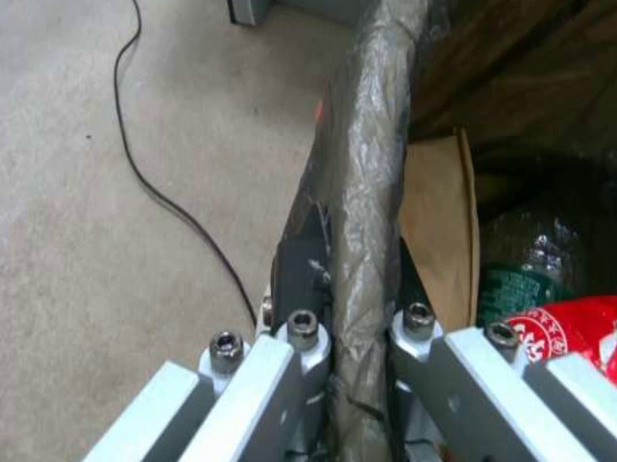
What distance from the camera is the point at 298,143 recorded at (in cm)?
69.9

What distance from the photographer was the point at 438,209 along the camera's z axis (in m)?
0.255

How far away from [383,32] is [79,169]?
714mm

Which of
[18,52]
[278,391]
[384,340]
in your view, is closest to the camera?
[278,391]

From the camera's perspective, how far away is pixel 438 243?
25.0 cm

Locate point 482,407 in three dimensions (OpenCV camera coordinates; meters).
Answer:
(0.034, 0.026, 0.076)

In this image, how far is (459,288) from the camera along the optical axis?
243 millimetres

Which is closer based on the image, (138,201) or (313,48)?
(138,201)

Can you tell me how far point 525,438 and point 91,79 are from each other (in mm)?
937

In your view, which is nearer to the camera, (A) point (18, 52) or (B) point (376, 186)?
(B) point (376, 186)

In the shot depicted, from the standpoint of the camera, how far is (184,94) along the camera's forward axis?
767 millimetres

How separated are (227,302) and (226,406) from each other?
0.508 meters

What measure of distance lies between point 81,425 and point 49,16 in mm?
823

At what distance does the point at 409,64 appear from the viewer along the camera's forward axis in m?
0.139

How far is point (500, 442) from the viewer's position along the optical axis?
73 mm

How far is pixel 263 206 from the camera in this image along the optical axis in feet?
2.095

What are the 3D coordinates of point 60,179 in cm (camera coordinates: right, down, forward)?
(-46.9, -7.3, 67.4)
